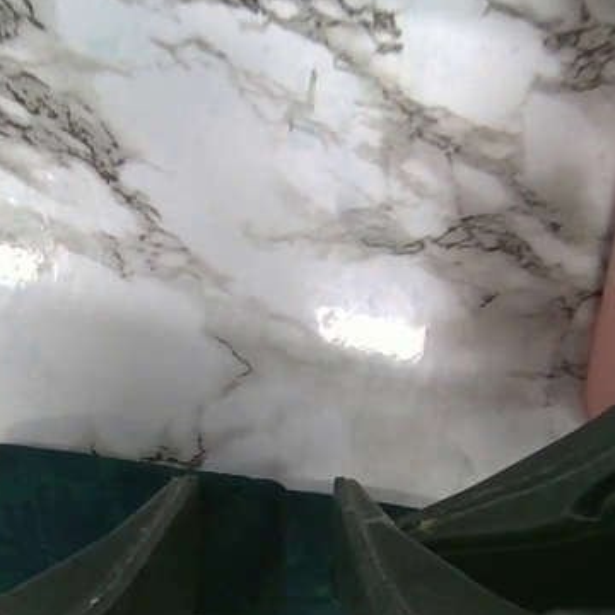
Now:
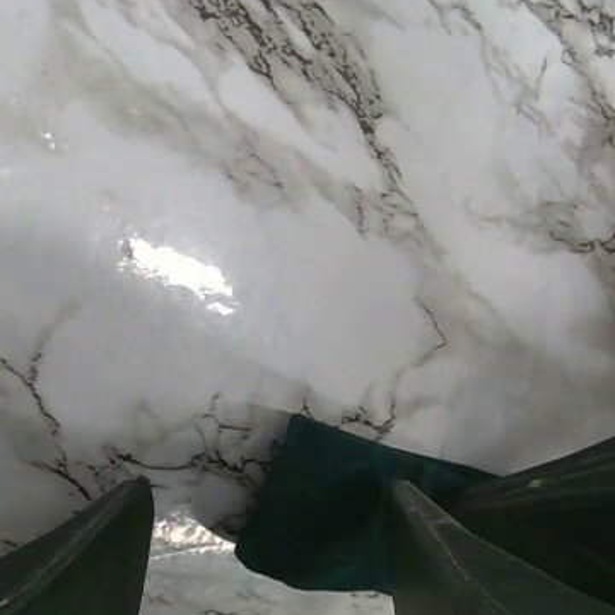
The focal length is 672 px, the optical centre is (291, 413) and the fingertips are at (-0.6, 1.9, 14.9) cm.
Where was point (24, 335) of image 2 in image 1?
out of view
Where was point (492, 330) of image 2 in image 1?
[308, 348]
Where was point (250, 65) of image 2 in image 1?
out of view
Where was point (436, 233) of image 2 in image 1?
[214, 263]
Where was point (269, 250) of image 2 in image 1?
[20, 309]
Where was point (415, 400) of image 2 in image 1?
[227, 431]
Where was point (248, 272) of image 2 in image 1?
[1, 333]
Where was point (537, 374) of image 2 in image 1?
[379, 385]
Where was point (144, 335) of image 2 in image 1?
out of view
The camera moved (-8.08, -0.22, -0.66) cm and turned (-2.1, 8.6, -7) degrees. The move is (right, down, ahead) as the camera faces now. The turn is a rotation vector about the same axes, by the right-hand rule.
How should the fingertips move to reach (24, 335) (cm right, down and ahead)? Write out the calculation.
In image 1: out of view, so can't triangulate
Depth ≈ 13.4 cm
Right of the camera = (x - centre x) * depth / focal length = (24 - 291) * 13.4 / 672 = -5.3 cm
Down from the camera = (y - centre y) * depth / focal length = (335 - 413) * 13.4 / 672 = -1.6 cm
From the fingertips = (right, down, depth) - fingertips = (-5.3, -1.6, 13.4) - (-0.6, 1.9, 14.9) = (-4.7, -3.5, -1.5) cm
Between the fingers? no
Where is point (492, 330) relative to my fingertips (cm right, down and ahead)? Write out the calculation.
In image 1: (308, 348)
Lens distortion: small
Without the rotation = (308, 348) rotated by (2.1, -8.6, 7) degrees = (216, 319)
Disparity in x = 216 - 492 = -276 px
Pixels from centre = 216 - 291 = -75 px
Depth = (focal length * move right - pixels from centre * move ahead) / disparity = (672 * (-8.08) - (-75) * (-0.66)) / (-276) = (-5429.76 - 49.5) / (-276) = -5479.26 / (-276) = 19.9 cm
Right of the camera = (x - centre x) * depth / focal length = (492 - 291) * 19.9 / 672 = 6.0 cm
Down from the camera = (y - centre y) * depth / focal length = (330 - 413) * 19.9 / 672 = -2.5 cm
From the fingertips = (right, down, depth) - fingertips = (6.0, -2.5, 19.9) - (-0.6, 1.9, 14.9) = (6.6, -4.4, 5.0) cm
Between the fingers? no
